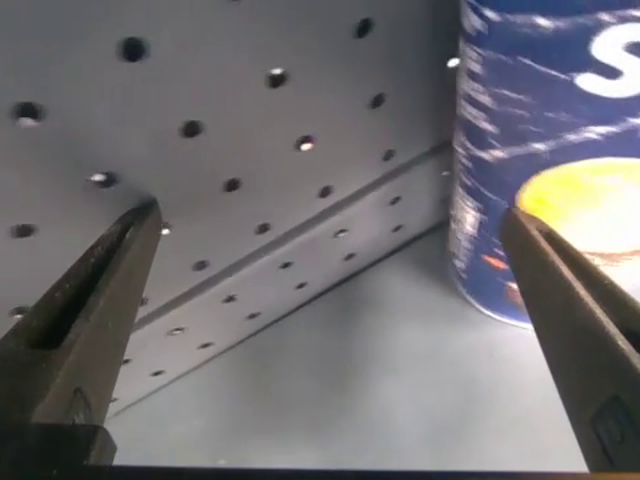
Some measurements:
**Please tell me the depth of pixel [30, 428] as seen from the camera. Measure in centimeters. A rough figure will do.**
6

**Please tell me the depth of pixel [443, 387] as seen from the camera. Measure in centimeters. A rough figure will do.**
18

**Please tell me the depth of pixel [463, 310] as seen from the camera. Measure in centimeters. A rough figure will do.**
19

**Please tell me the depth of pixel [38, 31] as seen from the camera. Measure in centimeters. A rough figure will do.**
7

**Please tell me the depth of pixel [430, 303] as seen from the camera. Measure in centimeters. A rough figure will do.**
20

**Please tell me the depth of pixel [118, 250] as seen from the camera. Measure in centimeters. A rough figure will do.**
10

